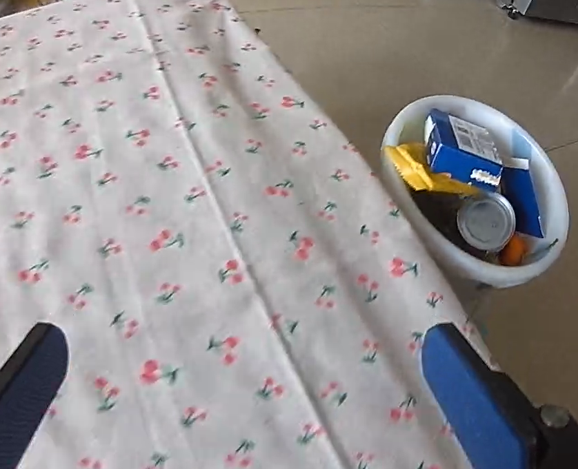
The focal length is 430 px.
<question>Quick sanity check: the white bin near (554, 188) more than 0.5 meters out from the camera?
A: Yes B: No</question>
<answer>B</answer>
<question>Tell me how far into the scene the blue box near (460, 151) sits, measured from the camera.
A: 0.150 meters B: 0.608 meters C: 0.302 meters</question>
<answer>C</answer>
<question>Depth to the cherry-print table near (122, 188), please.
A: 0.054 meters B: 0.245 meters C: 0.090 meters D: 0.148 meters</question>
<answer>B</answer>
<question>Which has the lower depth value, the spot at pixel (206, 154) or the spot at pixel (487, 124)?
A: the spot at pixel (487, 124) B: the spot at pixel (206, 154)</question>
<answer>B</answer>
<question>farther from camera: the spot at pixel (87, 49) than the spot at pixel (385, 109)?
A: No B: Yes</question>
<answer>A</answer>
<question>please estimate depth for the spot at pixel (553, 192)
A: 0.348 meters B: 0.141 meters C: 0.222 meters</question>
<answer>A</answer>
